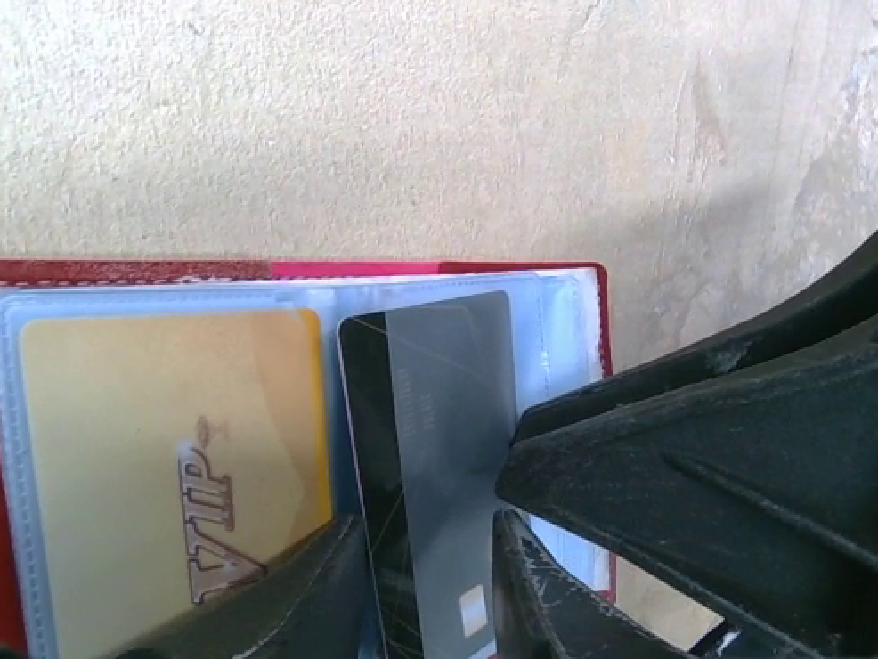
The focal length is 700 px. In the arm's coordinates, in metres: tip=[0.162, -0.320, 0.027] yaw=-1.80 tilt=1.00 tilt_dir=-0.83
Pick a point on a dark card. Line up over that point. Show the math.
Dark card: pixel (431, 423)
Where the gripper would land: (413, 522)
Gap right in the picture ≈ 0.005 m
Gap up in the picture ≈ 0.022 m
Picture right, in the arm's axes = (cos(yaw), sin(yaw)) = (cos(-1.80), sin(-1.80)) = (-0.227, -0.974)
Picture up, in the arm's axes = (-sin(yaw), cos(yaw)) = (0.974, -0.227)
Move = gap right × picture right + gap up × picture up = 0.005 × (-0.227, -0.974) + 0.022 × (0.974, -0.227) = (0.020, -0.010) m
New position = tip + move = (0.162, -0.320) + (0.020, -0.010) = (0.182, -0.330) m
Distance to move = √(0.020² + (-0.010)²) = 0.022 m
Lined up already (within 0.02 m)? 0.022 ≥ 0.02, so no
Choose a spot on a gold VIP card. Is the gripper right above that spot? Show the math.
Gold VIP card: pixel (173, 458)
Where the gripper would land: (413, 522)
Gap right in the picture ≈ -0.049 m
Gap up in the picture ≈ 0.018 m
Picture right, in the arm's axes = (cos(yaw), sin(yaw)) = (cos(-1.80), sin(-1.80)) = (-0.227, -0.974)
Picture up, in the arm's axes = (-sin(yaw), cos(yaw)) = (0.974, -0.227)
Move = gap right × picture right + gap up × picture up = -0.049 × (-0.227, -0.974) + 0.018 × (0.974, -0.227) = (0.029, 0.044) m
New position = tip + move = (0.162, -0.320) + (0.029, 0.044) = (0.191, -0.276) m
Distance to move = √(0.029² + 0.044²) = 0.053 m
Lined up (within 0.02 m)? 0.053 ≥ 0.02, so no
